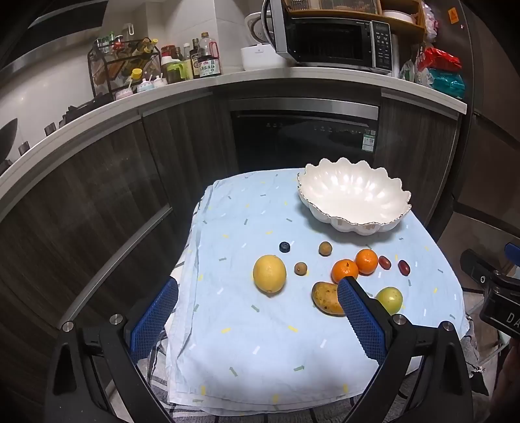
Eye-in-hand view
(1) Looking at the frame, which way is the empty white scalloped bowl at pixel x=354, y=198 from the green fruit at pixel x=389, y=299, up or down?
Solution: up
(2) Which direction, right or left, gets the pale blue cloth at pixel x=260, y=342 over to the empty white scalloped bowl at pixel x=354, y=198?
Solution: right
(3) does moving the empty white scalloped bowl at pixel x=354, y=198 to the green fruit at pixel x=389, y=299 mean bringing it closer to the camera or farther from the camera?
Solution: closer
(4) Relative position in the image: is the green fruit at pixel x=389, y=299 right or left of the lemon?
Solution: right
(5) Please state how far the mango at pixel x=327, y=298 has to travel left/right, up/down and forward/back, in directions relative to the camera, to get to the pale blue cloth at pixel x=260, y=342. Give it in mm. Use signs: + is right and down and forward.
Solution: -97, +61, -15
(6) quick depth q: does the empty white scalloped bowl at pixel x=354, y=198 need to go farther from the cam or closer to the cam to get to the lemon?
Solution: closer
